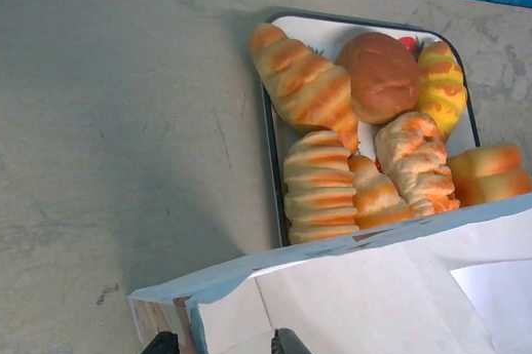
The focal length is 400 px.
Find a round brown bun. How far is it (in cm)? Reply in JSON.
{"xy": [383, 70], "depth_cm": 39.1}
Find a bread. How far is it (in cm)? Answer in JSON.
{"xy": [308, 88], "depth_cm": 35.6}
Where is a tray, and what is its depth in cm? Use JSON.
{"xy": [325, 32], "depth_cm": 43.1}
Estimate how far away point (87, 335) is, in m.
0.31
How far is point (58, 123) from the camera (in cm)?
33.7
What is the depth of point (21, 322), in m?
0.30
